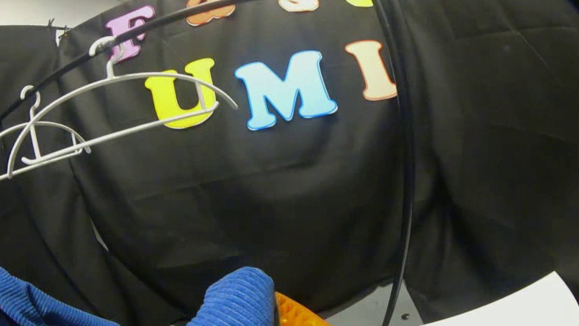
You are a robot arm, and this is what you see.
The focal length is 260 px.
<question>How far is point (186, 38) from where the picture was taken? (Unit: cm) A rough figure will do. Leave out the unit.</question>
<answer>98</answer>
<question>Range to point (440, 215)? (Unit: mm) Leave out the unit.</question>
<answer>1132</answer>
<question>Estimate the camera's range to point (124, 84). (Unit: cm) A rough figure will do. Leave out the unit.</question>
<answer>97</answer>
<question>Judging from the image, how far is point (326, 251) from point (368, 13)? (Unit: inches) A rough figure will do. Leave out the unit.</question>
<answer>51</answer>
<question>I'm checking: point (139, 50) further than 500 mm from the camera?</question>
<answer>yes</answer>
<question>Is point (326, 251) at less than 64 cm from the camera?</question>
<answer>no</answer>
